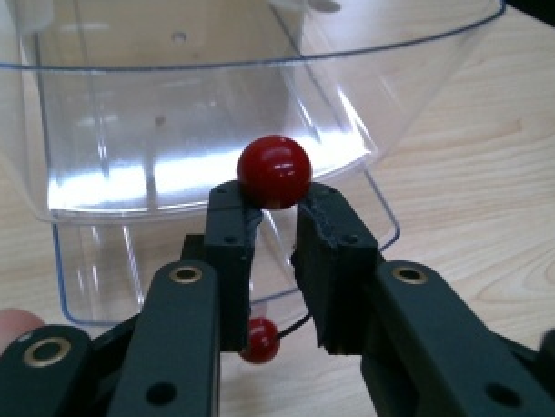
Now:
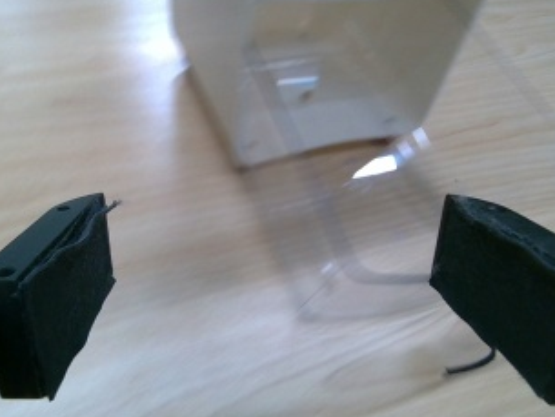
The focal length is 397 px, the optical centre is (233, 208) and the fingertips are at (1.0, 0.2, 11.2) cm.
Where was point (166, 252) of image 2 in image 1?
out of view
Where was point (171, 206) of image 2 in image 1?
[5, 228]
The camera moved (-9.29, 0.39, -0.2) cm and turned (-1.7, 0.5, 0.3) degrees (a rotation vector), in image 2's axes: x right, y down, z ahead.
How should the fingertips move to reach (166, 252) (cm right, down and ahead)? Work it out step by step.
Same point in image 1: out of view, so can't triangulate
Depth ≈ 19.6 cm
Right of the camera = (x − centre x) × depth / focal length = (166 − 233) × 19.6 / 397 = -3.3 cm
Down from the camera = (y − centre y) × depth / focal length = (252 − 208) × 19.6 / 397 = 2.2 cm
From the fingertips = (right, down, depth) − fingertips = (-3.3, 2.2, 19.6) − (1.0, 0.2, 11.2) = (-4.3, 2.0, 8.4) cm
Would closing now pinch that exact spot? no
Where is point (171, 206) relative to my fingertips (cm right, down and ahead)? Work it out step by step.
Same point in image 1: (5, 228)
Lens distortion: small
With the camera's turn undone = (5, 228) rotated by (1.7, -0.5, -0.3) degrees = (1, 217)
Parallax in x = 1 − 171 = -170 px
Pixels from centre = 1 − 233 = -232 px
Depth = (focal length × move right − pixels from centre × move ahead) / parallax = (397 × (-9.29) − (-232) × (-0.2)) / (-170) = (-3688.13 − 46.4) / (-170) = -3734.53 / (-170) = 22.0 cm
Right of the camera = (x − centre x) × depth / focal length = (171 − 233) × 22.0 / 397 = -3.4 cm
Down from the camera = (y − centre y) × depth / focal length = (206 − 208) × 22.0 / 397 = -0.1 cm
From the fingertips = (right, down, depth) − fingertips = (-3.4, -0.1, 22.0) − (1.0, 0.2, 11.2) = (-4.4, -0.3, 10.8) cm
Would closing now pinch that exact spot? no
